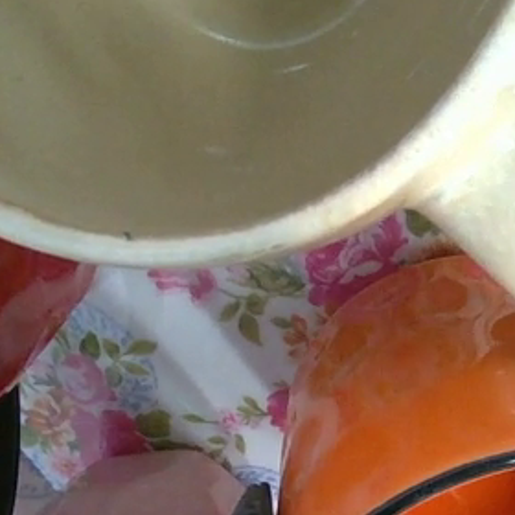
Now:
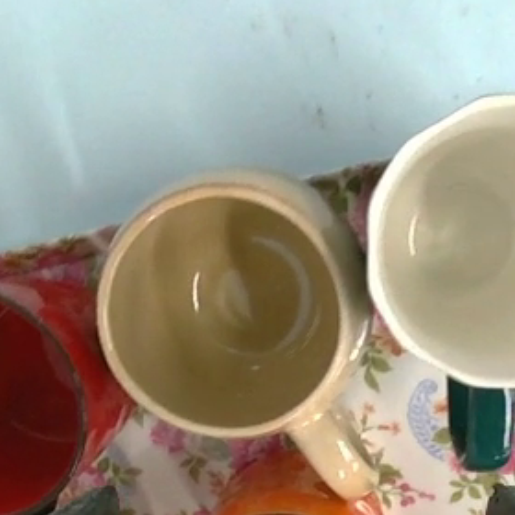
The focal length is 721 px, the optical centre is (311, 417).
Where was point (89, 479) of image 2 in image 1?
[79, 375]
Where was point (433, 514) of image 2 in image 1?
out of view
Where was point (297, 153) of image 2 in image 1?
out of view
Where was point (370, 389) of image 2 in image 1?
out of view
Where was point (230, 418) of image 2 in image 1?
[242, 201]
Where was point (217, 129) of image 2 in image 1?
out of view
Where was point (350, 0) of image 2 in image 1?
out of view
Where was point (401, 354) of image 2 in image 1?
out of view
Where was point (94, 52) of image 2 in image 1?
out of view
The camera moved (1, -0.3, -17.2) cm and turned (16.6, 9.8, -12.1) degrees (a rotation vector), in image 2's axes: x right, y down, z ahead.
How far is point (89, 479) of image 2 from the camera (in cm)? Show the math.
Same point in image 1: (79, 375)
Lens distortion: small
Corrected for the turn = (79, 375) rotated by (-16.6, -9.8, 12.1) degrees = (-79, 524)
Shift in x = -79 − 89 = -168 px
Pixels from centre = -79 − 311 = -390 px
Depth = (focal length × move right − pixels from centre × move ahead) / shift = (721 × 1 − (-390) × (-17.2)) / (-168) = (721 − 6708) / (-168) = -5987 / (-168) = 35.6 cm
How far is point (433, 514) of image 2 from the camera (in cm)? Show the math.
Same point in image 1: out of view, so can't triangulate
Depth by eye ≈ 34.9 cm
